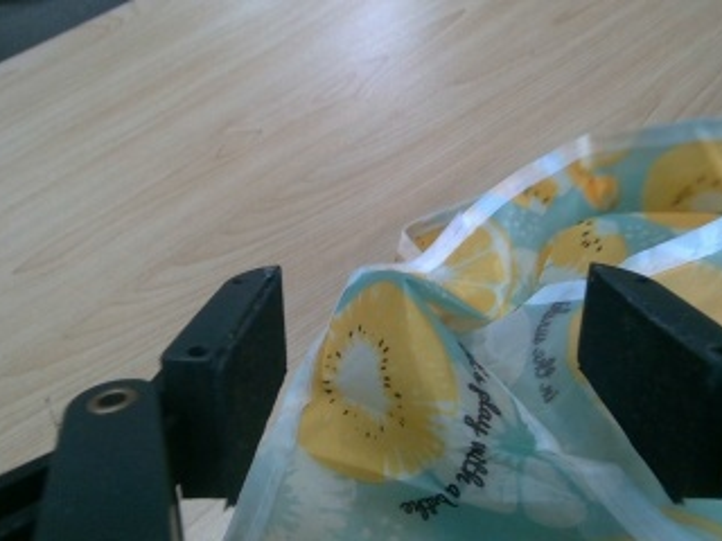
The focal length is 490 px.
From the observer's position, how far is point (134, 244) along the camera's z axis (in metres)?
0.27

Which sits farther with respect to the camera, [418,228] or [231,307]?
[418,228]

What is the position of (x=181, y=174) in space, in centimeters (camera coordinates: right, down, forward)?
(-10.5, -5.7, 29.3)

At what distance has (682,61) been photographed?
29.6cm

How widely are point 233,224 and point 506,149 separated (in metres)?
0.16

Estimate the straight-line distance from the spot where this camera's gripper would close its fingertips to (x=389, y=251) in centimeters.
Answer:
14.2

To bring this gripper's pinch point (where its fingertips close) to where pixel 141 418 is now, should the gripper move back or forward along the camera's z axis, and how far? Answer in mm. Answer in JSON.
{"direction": "back", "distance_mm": 49}

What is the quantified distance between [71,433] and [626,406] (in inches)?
3.20

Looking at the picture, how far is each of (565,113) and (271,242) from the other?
0.19 meters

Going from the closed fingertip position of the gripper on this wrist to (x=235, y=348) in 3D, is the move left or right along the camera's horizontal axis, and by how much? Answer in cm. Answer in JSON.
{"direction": "left", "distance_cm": 3.4}

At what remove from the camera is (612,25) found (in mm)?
318

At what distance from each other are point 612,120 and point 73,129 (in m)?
0.34

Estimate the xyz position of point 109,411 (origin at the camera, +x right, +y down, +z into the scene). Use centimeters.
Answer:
(-3.3, 1.9, 6.6)

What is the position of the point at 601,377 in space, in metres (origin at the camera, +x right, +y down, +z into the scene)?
(0.043, 0.019, 0.085)

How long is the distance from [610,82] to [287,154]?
0.665 feet

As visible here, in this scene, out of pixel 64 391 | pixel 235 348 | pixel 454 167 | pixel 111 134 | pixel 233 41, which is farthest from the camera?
pixel 233 41

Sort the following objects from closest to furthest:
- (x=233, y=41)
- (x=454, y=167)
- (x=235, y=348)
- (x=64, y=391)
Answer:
(x=235, y=348)
(x=64, y=391)
(x=454, y=167)
(x=233, y=41)

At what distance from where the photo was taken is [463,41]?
325 millimetres

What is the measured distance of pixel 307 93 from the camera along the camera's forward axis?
0.32 m

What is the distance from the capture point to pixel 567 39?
0.32 m

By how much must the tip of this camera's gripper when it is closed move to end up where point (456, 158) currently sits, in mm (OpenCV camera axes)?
(41, -71, 165)

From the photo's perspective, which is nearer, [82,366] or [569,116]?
[82,366]

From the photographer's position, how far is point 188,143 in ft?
1.00

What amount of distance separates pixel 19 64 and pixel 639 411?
0.44 m

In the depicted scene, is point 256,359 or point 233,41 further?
point 233,41

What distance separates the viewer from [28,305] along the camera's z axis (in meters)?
0.26

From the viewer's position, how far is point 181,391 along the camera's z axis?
0.238ft
